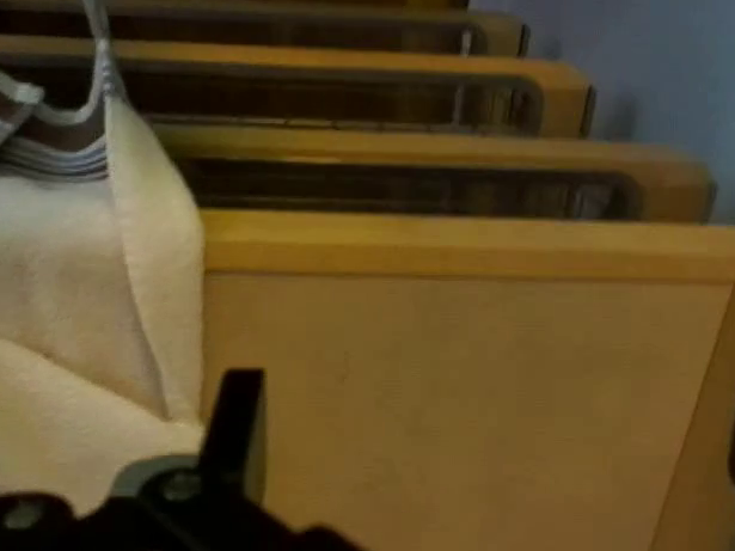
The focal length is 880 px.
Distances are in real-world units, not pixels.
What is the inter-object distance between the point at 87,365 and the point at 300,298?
98mm

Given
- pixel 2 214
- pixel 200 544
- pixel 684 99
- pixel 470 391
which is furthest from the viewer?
pixel 684 99

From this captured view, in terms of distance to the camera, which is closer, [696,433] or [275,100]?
[696,433]

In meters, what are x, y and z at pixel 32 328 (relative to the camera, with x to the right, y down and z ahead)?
(-0.144, 0.023, 0.371)

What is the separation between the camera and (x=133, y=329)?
37.5 centimetres

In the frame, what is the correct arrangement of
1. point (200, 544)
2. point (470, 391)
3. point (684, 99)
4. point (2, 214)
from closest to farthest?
point (200, 544)
point (2, 214)
point (470, 391)
point (684, 99)

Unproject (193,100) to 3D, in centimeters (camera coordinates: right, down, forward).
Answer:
(-14.8, -14.7, 74.0)

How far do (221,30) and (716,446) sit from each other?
67.2cm

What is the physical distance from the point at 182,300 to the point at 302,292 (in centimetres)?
5.5

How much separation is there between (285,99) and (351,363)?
0.384m

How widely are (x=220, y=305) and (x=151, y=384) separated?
0.153 ft

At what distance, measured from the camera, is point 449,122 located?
779 mm

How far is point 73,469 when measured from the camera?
1.159ft

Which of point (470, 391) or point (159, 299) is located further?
point (470, 391)

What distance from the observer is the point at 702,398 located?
1.458 ft

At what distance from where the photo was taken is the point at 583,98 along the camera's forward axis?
0.728 metres

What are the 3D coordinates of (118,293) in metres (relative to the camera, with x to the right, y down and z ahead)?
(-0.106, 0.008, 0.368)

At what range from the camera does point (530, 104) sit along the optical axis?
737 mm

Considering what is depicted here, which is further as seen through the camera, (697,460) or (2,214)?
(697,460)

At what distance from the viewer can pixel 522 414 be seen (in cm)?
43.5

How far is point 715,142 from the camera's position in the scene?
0.626 m

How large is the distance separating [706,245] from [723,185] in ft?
0.721

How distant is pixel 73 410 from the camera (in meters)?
0.358
